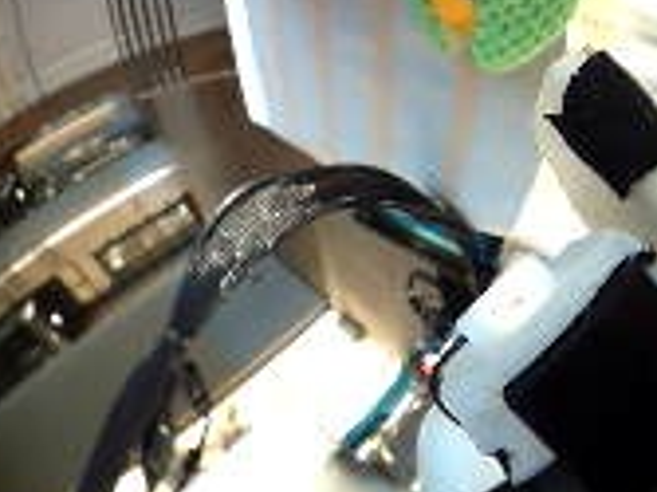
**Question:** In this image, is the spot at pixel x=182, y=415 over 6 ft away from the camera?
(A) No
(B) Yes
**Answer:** B

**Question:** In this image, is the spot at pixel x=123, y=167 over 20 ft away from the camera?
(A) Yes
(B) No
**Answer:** B

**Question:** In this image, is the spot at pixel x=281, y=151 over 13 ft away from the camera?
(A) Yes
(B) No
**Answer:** B

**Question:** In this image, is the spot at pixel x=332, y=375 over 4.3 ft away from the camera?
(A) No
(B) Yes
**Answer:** B

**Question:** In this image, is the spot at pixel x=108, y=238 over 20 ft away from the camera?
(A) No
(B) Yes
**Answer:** A

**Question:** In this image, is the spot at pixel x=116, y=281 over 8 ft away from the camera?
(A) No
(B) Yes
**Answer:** B

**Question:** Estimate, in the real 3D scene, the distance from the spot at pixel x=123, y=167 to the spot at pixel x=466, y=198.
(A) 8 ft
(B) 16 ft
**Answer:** B

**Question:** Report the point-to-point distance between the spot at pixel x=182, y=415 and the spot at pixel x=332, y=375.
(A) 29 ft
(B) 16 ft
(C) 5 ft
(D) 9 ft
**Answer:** C

